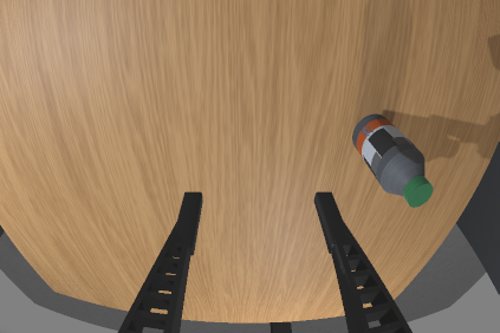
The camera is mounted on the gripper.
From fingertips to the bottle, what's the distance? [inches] ~6.7 inches
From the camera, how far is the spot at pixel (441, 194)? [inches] ~14.1 inches
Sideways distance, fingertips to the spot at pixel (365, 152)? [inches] right: 5.3 inches
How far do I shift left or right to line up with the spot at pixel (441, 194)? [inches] right: 14.6 inches
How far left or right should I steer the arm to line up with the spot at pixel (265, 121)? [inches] right: 0.8 inches
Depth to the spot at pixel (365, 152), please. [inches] ~10.5 inches
